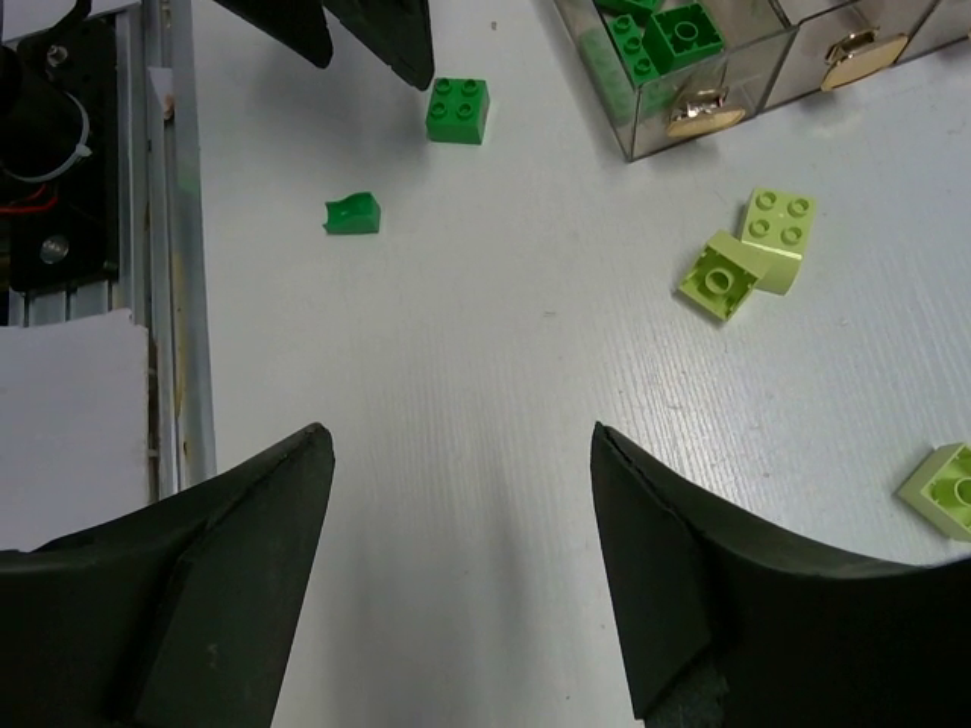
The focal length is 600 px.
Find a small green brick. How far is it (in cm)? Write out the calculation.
Location: (722, 276)
Edges: (704, 307), (744, 246)
Size in pixels = sqrt((744 - 704)**2 + (307 - 246)**2) = 73 px
Physical size ~ 3.6 cm
Depth = focal length * physical size / size in pixels = 600 * 3.6 / 73 = 29.6 cm
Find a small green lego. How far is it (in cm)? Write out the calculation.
Location: (460, 99)
Edges: (456, 143), (459, 79)
Size in pixels = sqrt((459 - 456)**2 + (143 - 79)**2) = 64 px
Physical size ~ 3.7 cm
Depth = focal length * physical size / size in pixels = 600 * 3.7 / 64 = 34.7 cm
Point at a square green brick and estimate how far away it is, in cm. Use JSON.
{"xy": [683, 37], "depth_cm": 34.1}
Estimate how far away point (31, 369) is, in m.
0.367
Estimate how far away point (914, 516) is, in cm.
28.2
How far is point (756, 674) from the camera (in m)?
0.064
